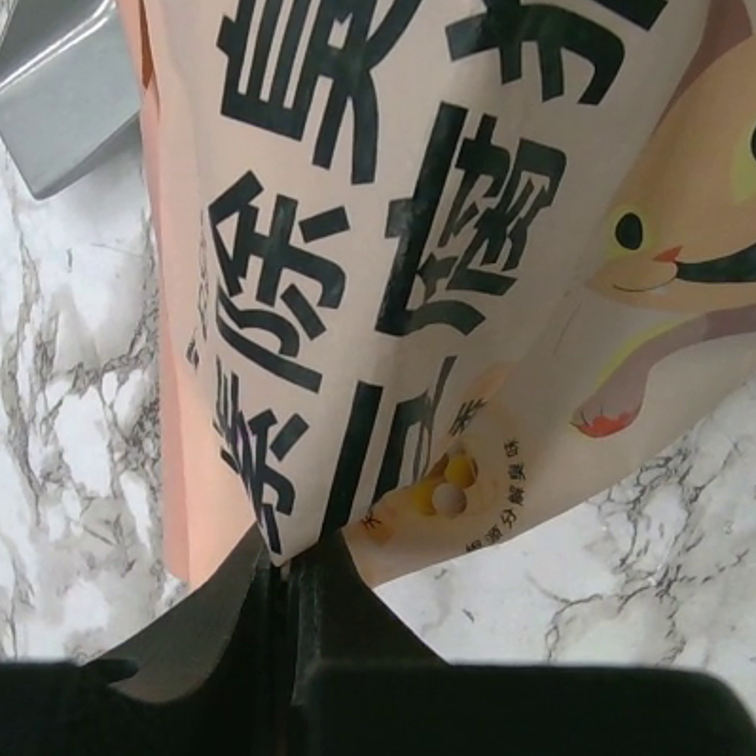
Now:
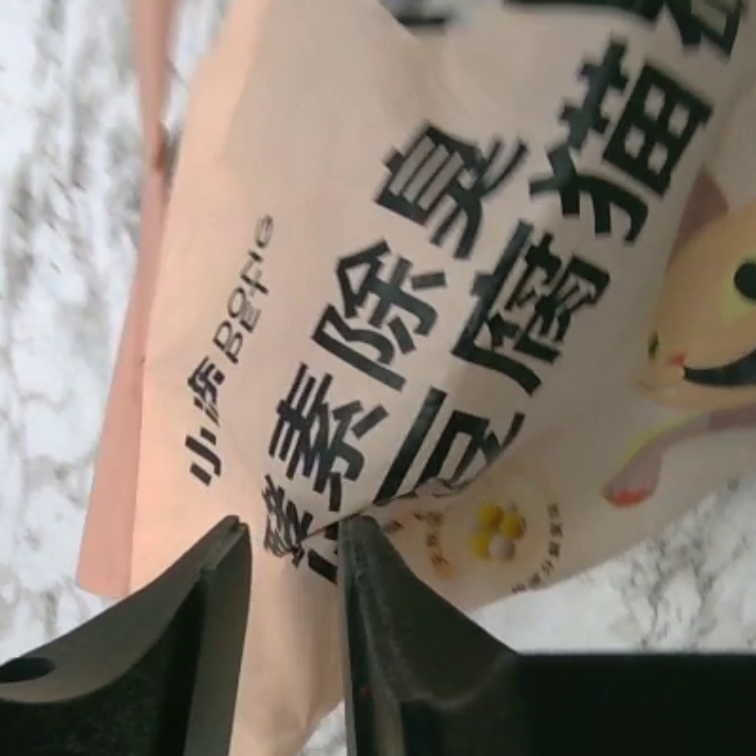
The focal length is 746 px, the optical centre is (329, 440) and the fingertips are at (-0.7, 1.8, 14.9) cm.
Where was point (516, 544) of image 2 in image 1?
[467, 494]
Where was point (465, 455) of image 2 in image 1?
[418, 447]
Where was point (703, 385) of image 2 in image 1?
[702, 282]
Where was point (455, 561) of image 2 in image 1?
[391, 521]
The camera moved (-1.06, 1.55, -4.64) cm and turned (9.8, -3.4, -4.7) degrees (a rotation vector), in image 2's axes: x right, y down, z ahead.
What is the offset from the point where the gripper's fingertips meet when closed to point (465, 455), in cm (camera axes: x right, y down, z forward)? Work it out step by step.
Same point in image 1: (418, 447)
Lens distortion: small
Without the rotation = (418, 447) rotated by (-9.8, 3.4, 4.7) degrees = (459, 586)
Shift in y = 586 − 455 = 131 px
Pixels from centre = 586 − 440 = 146 px
Depth = (focal length × move down − pixels from centre × move ahead) / shift = (746 × 1.55 − 146 × (-4.64)) / 131 = (1156.3 − (-677.44)) / 131 = 1833.74 / 131 = 14.0 cm
Right of the camera = (x − centre x) × depth / focal length = (465 − 329) × 14.0 / 746 = 2.6 cm
Down from the camera = (y − centre y) × depth / focal length = (455 − 440) × 14.0 / 746 = 0.3 cm
From the fingertips = (right, down, depth) − fingertips = (2.6, 0.3, 14.0) − (-0.7, 1.8, 14.9) = (3.3, -1.5, -0.9) cm
Between the fingers? maybe
